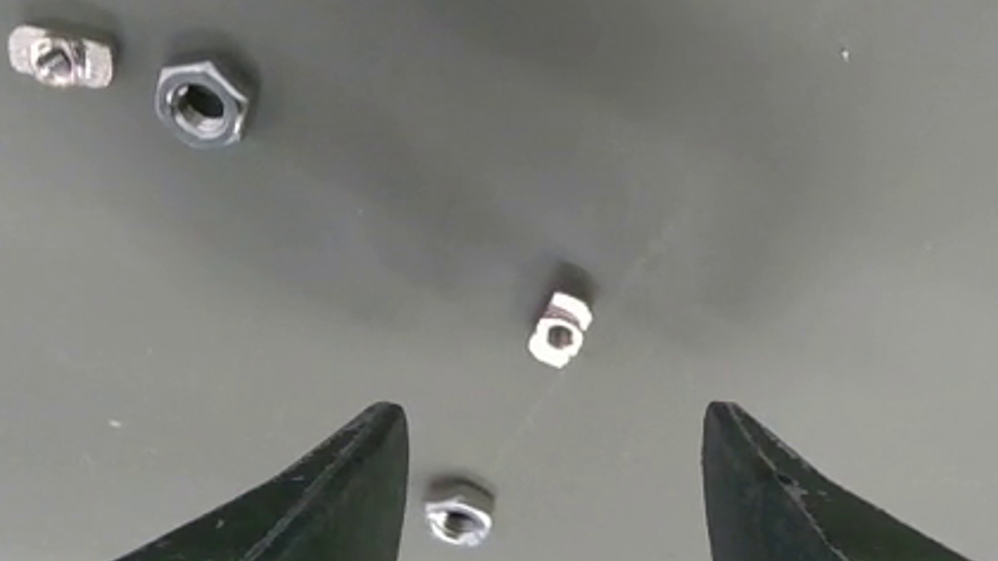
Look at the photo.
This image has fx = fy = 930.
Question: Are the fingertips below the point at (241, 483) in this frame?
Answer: no

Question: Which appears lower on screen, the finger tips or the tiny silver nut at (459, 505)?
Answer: the tiny silver nut at (459, 505)

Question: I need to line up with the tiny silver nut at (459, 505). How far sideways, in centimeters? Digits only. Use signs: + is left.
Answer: 2.0

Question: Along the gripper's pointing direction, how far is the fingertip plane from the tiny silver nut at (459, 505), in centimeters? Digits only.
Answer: 0.7

